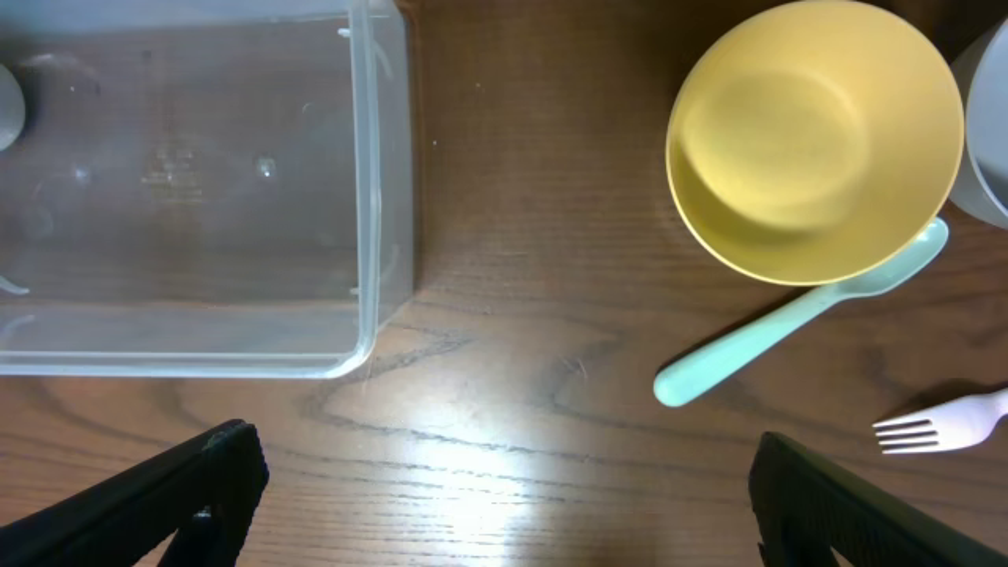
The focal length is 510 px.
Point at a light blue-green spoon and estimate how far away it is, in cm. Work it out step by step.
Position in the image: (715, 361)
Opposite edges: (658, 395), (947, 234)
Size in pixels = √((947 - 658)² + (395 - 234)²) = 331 px
Actual size ≈ 16.2 cm
Depth = focal length · actual size / size in pixels = 510 · 16.2 / 331 = 25.0 cm
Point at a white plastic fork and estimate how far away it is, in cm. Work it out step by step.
Position in the image: (950, 426)
Opposite edges: (939, 405), (953, 449)
Size in pixels = √((953 - 939)² + (449 - 405)²) = 46 px
Actual size ≈ 2.4 cm
Depth = focal length · actual size / size in pixels = 510 · 2.4 / 46 = 26.6 cm
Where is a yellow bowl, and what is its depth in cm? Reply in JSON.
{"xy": [813, 144], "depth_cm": 25.6}
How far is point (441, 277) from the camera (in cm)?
28.8
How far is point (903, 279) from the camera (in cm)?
25.4
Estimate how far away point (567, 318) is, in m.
0.283
